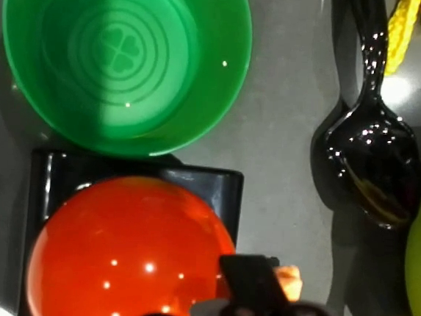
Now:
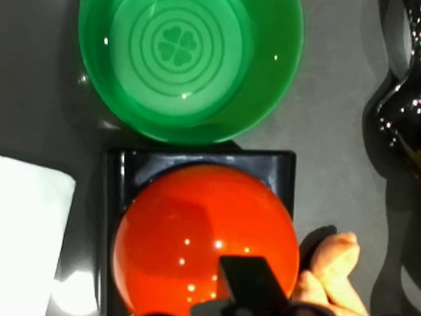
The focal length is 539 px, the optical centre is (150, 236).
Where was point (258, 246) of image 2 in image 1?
[195, 273]
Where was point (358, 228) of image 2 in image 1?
[301, 262]
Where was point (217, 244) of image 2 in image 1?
[148, 267]
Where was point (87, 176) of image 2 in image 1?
[9, 185]
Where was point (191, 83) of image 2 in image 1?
[131, 91]
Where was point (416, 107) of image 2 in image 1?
[366, 137]
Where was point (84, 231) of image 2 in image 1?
[0, 248]
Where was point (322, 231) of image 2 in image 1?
hidden
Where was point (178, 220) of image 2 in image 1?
[106, 237]
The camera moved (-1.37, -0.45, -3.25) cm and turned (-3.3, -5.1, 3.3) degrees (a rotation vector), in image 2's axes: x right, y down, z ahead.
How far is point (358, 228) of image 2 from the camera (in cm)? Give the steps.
In image 1: (301, 262)
Lens distortion: small
Corrected for the turn = (301, 262) rotated by (3.3, 5.1, -3.3) degrees = (354, 221)
Parallax in y = 221 − 228 = -7 px, too small to triangulate
Estimated depth ≈ 36.3 cm
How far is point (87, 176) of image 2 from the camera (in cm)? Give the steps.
In image 1: (9, 185)
Lens distortion: small
Corrected for the turn = (9, 185) rotated by (3.3, 5.1, -3.3) degrees = (55, 162)
Parallax in x = 55 − 87 = -32 px
Pixels from centre = 55 − 150 = -95 px
Depth = (focal length × move right − pixels from centre × move ahead) ÷ parallax = (539 × (-1.37) − (-95) × (-3.25)) ÷ (-32) = (-738.43 − 308.75) ÷ (-32) = -1047.18 ÷ (-32) = 32.7 cm
